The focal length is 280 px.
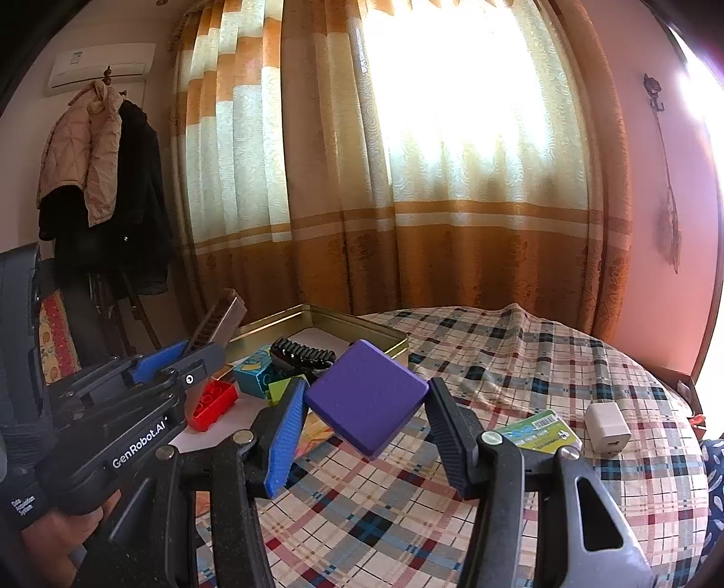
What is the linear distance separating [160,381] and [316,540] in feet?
0.461

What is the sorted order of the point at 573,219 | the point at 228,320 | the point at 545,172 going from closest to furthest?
the point at 228,320 < the point at 573,219 < the point at 545,172

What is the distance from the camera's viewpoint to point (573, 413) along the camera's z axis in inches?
8.11

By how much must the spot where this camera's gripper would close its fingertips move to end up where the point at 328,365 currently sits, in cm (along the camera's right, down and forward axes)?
(-3.8, 1.7, 14.4)

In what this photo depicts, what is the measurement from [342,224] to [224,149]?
0.727 metres

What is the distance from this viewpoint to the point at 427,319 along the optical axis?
0.441m

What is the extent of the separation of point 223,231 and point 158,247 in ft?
1.106

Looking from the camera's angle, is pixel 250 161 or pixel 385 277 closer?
pixel 385 277

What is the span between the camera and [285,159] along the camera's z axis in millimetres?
713

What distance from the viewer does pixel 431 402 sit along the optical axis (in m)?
0.104

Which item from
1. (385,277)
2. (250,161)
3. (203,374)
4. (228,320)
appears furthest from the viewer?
(250,161)

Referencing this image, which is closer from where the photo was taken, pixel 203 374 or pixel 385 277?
pixel 203 374

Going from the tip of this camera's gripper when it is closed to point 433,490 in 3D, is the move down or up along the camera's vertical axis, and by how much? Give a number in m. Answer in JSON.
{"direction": "down", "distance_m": 0.096}

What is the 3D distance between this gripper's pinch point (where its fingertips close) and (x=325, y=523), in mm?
118

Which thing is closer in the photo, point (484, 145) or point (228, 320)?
point (228, 320)

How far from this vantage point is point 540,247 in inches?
22.65

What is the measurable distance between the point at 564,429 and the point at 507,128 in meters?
0.642

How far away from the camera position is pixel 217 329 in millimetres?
172

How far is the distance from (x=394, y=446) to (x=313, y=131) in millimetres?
817

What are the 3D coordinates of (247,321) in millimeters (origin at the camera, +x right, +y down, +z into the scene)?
(-542, 46, 1204)

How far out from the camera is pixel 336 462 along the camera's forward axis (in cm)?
20.9

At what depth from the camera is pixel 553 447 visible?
0.504ft

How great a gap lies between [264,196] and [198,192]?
0.523 metres

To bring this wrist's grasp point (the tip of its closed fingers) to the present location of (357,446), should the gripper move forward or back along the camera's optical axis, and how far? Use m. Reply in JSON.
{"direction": "back", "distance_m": 0.032}

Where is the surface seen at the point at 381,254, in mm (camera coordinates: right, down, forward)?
(45, -162, 772)

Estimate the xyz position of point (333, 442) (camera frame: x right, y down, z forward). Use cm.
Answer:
(-2.9, 11.8, 23.2)

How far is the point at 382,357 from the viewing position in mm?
118
